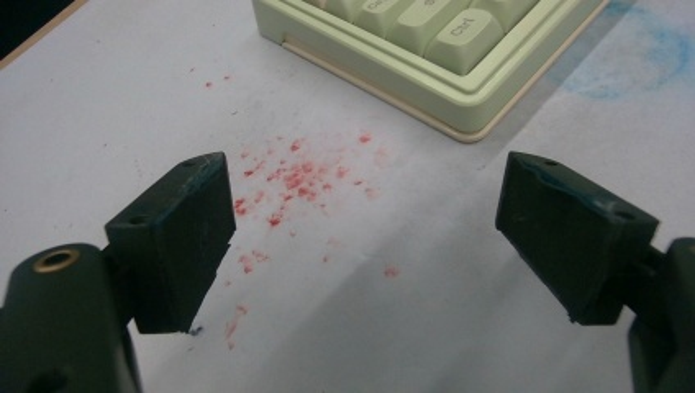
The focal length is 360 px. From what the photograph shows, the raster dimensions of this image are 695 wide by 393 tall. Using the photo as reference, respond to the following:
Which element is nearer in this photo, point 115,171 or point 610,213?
point 610,213

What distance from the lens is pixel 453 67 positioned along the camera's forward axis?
123 mm

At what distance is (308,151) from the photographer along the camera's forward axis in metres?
0.156

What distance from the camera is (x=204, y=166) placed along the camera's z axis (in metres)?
0.092

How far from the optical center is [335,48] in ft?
0.508

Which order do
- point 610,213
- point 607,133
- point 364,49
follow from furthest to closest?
1. point 364,49
2. point 607,133
3. point 610,213

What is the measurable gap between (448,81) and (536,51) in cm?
3.3

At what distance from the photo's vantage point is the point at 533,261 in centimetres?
8.7

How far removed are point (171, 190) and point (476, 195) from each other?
0.310 ft

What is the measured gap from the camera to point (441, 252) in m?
0.117

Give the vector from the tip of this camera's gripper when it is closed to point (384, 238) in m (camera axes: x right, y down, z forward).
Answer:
(0.008, 0.019, 0.018)

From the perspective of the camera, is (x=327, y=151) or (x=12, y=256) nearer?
(x=327, y=151)

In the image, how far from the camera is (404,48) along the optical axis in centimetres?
13.4

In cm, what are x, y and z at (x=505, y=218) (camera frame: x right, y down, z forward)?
(4.4, 0.6, 9.8)

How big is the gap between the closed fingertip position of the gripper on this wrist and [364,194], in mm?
30

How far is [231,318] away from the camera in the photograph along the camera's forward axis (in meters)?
0.130

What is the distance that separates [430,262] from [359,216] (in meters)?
0.031

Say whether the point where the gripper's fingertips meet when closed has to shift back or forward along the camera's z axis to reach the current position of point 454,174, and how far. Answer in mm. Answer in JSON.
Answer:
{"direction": "forward", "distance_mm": 21}

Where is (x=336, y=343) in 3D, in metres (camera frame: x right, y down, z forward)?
(-0.004, 0.047, 0.114)

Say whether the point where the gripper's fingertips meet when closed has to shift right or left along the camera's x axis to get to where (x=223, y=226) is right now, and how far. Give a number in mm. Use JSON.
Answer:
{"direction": "left", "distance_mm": 38}

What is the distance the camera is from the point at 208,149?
0.580 feet

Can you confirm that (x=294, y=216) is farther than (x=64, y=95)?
No

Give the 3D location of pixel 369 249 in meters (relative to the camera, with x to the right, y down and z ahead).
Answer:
(0.008, 0.019, 0.126)

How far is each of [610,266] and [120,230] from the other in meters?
0.095

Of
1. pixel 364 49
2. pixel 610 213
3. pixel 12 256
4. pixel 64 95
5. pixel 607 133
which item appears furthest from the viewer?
pixel 64 95

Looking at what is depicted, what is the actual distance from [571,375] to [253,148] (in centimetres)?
14.5

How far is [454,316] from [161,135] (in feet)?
0.576
